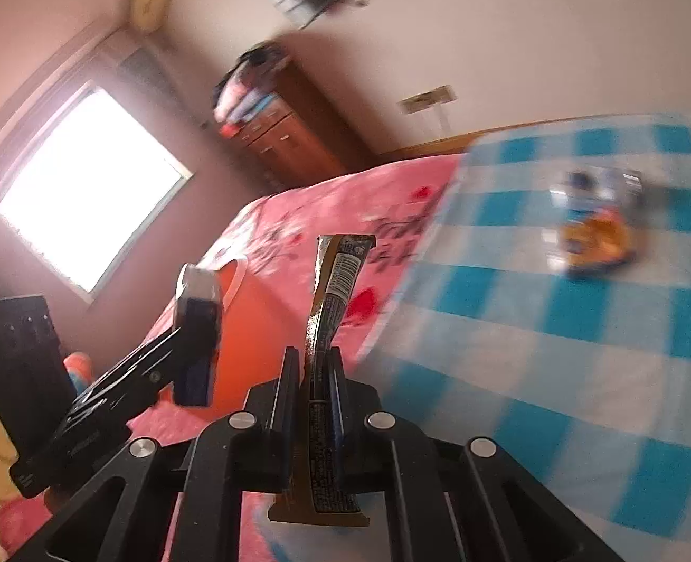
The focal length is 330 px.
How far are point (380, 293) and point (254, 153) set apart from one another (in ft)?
7.635

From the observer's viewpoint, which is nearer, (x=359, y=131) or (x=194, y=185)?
(x=359, y=131)

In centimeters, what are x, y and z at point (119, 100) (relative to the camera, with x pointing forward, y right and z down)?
(194.3, -188.0, -154.6)

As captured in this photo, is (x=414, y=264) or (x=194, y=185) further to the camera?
(x=194, y=185)

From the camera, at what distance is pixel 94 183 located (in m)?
2.085

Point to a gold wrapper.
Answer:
(330, 338)

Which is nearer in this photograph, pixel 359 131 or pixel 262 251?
pixel 262 251

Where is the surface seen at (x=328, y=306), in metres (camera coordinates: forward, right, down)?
(0.131, -0.007, 0.010)

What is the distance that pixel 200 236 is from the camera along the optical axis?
8.521ft

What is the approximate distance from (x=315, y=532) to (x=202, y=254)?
8.971ft

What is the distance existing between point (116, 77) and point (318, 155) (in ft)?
6.567

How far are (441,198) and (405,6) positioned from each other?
1151 mm

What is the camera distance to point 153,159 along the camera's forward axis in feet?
7.740

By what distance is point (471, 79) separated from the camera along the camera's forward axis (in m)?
1.232

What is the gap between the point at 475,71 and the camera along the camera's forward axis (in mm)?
1181

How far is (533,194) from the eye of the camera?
308mm

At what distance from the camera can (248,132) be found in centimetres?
221.1

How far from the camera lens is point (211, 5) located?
4.805 ft
